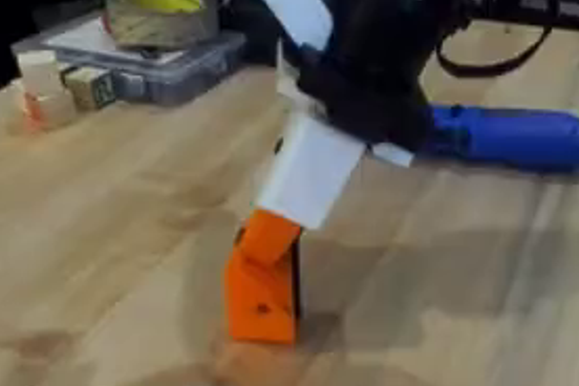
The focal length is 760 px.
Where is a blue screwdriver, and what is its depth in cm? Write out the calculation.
Location: (548, 143)
Edge pixels: (526, 170), (530, 109)
Apparent span = sqrt((530 - 526)^2 + (170 - 109)^2) = 61 px
Physical span ≈ 4.7 cm
Depth = focal length * physical span / apparent span = 760 * 4.7 / 61 = 58.6 cm
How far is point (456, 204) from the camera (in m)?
0.578
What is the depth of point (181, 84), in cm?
70.8
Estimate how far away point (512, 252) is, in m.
0.525
